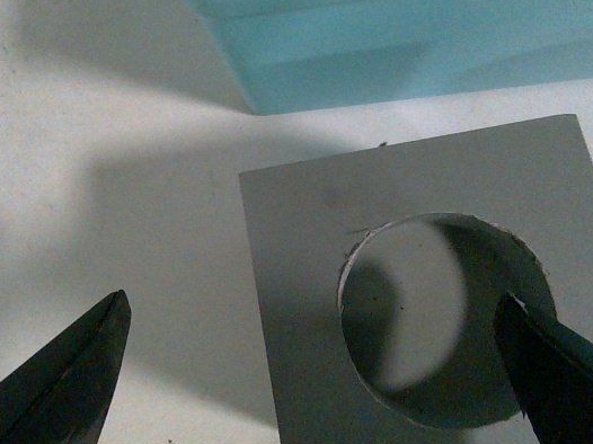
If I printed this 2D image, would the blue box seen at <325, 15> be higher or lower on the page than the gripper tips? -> Higher.
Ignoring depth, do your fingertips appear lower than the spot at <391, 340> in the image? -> No.
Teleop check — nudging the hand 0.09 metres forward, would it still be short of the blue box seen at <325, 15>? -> No.
